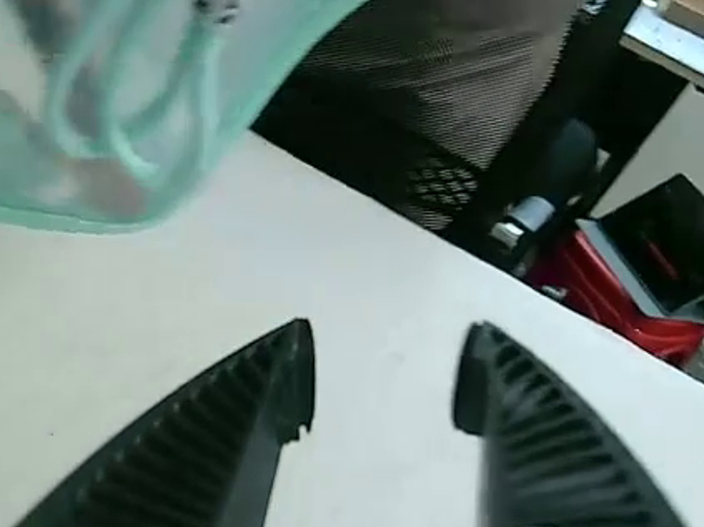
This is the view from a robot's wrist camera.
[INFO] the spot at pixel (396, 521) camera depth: 37.9 cm
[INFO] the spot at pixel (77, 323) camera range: 38.6 cm
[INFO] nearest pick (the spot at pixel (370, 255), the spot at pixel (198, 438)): the spot at pixel (198, 438)
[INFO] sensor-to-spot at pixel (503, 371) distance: 11.7 cm
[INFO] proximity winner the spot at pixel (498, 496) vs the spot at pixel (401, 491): the spot at pixel (498, 496)
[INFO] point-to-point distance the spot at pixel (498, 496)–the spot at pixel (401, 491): 31.5 cm
